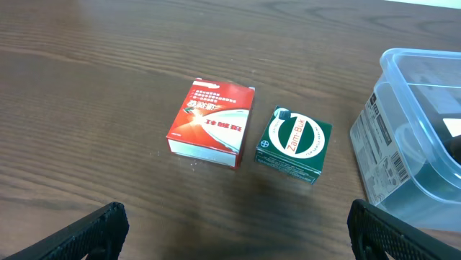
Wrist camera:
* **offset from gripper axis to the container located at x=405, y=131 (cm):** right 12.2 / up 0.1
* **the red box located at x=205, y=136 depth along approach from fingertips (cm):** 12.7
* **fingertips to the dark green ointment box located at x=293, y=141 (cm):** 14.6
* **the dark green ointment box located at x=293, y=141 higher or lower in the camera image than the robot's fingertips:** higher
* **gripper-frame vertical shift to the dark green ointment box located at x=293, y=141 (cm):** down 3.7
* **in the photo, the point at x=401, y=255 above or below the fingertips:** below
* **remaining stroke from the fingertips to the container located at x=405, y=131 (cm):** 7.5
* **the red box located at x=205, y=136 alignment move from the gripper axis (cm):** left 2.5 / down 3.1
